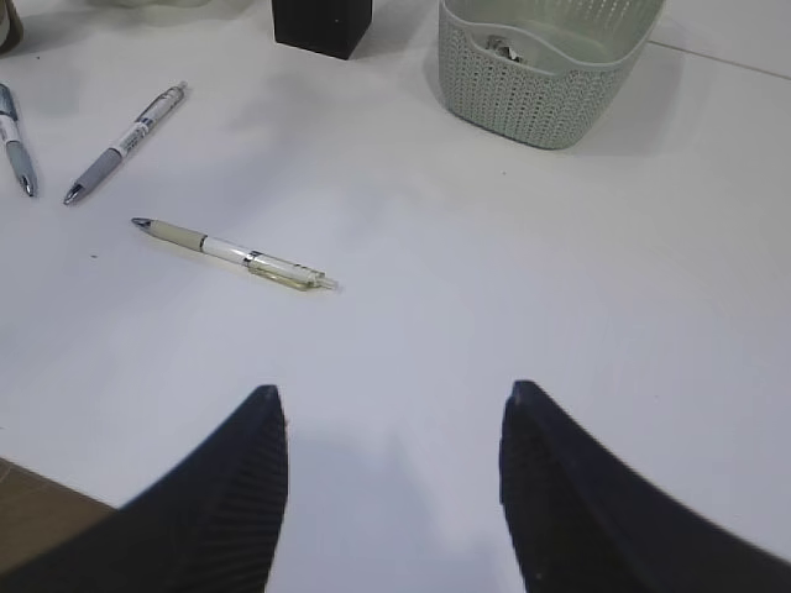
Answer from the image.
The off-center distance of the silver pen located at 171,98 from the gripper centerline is 17.1 cm to the left.
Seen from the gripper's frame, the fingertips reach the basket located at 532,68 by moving 10.7 cm to the right, 2.6 cm up and 35.3 cm forward.
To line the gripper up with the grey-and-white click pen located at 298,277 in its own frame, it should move 5.7 cm to the left and 9.4 cm down.
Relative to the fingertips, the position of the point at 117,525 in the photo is lower.
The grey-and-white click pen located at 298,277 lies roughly 28.4 cm from the fingertips.
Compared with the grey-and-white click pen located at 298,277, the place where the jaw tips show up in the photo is lower.
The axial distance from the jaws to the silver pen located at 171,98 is 41.5 cm.
